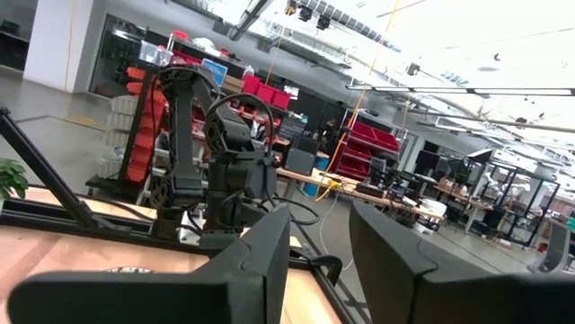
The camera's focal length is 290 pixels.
Q1. Which object, the spot at <460, 29> or the spot at <327, 118>, has more distance to the camera? Tell me briefly.
A1. The spot at <327, 118> lies farther out.

Q2. Give me the range from the camera to the spot at <524, 194>. Tell me briefly.
A2. Maybe 4.93 metres.

Q3. Distance from the spot at <460, 29> to the spot at <273, 60>? Tell me briefly.
A3. Best guess: 2.89 metres.

Q4. Determine whether the spot at <178, 78> or the spot at <273, 60> is closer to the camera. Tell me briefly.
A4. I'd say the spot at <178, 78>.

Q5. What's nearer the camera in this picture, the spot at <235, 138> or the spot at <352, 59>? Tell me briefly.
A5. The spot at <235, 138> is the nearer one.

